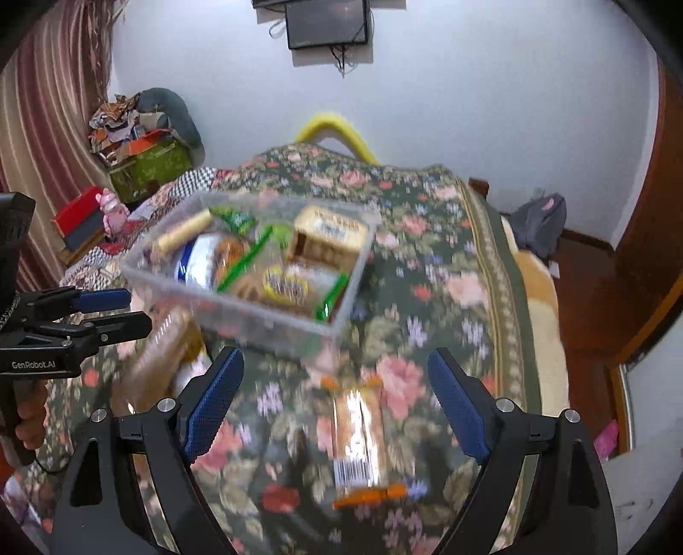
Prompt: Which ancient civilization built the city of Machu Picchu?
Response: The Inca

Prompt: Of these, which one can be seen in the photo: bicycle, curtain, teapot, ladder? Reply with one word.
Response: Curtain

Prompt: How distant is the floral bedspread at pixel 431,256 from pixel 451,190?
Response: 22.7 centimetres

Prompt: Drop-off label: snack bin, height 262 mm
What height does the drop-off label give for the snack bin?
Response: The label gives a height of 262 mm.

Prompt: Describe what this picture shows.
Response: A gripper is held over a floral-covered surface in a room, with a wrapped packet between its jaws and a clear plastic bin of packaged items nearby.

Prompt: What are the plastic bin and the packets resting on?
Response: A dark green floral cloth

